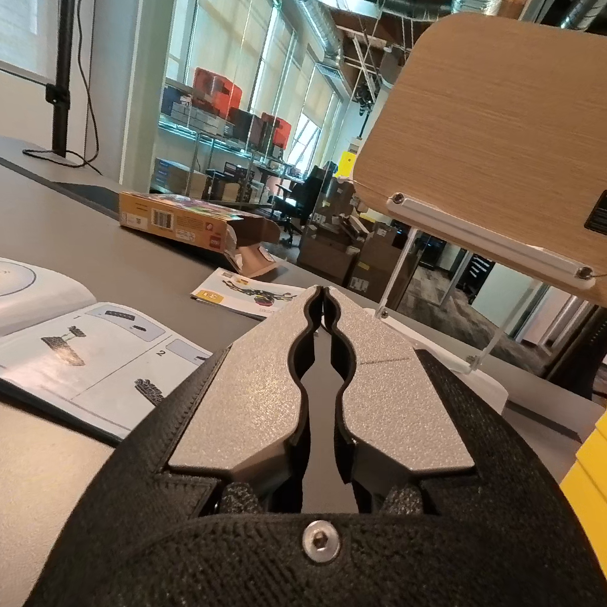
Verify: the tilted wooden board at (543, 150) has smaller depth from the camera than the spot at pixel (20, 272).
no
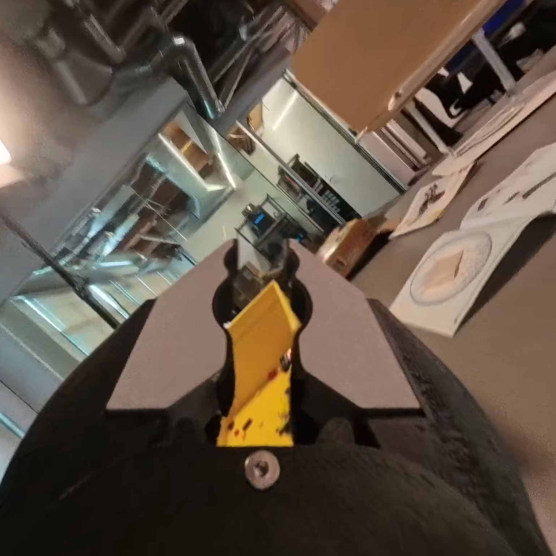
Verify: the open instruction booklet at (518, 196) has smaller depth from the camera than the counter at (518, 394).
no
